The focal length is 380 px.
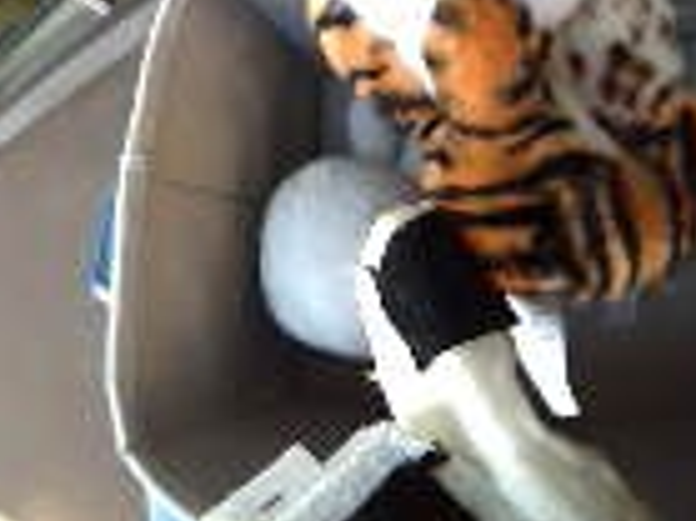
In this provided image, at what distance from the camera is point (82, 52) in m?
1.22

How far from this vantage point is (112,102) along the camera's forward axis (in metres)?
1.38

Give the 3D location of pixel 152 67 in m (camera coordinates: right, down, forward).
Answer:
(-0.076, -0.078, 0.128)

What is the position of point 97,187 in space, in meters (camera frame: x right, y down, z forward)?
(-1.040, -0.279, 1.357)

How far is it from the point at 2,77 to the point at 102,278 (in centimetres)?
168.3

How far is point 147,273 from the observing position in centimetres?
13.6

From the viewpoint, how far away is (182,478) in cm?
11.9

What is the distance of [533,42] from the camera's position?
0.251ft

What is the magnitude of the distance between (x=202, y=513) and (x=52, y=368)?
178.4cm

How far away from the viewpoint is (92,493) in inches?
48.28

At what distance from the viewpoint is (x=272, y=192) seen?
208 mm

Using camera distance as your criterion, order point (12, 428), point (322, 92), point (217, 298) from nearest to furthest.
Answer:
point (217, 298)
point (322, 92)
point (12, 428)

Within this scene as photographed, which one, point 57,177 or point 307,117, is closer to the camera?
point 307,117

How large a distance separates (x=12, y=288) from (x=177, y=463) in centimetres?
215.5

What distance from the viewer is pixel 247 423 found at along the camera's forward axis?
0.581 ft

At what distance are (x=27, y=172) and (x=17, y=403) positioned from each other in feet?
4.23

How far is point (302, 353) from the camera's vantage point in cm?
25.1

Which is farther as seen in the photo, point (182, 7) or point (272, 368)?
point (272, 368)

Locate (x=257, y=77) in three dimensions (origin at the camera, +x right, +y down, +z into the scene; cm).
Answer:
(-4.3, -9.7, 18.5)

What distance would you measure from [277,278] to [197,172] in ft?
0.19

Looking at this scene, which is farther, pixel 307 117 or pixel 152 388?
pixel 307 117

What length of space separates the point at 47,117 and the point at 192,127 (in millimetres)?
2223

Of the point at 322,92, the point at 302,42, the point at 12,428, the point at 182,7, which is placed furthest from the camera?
the point at 12,428
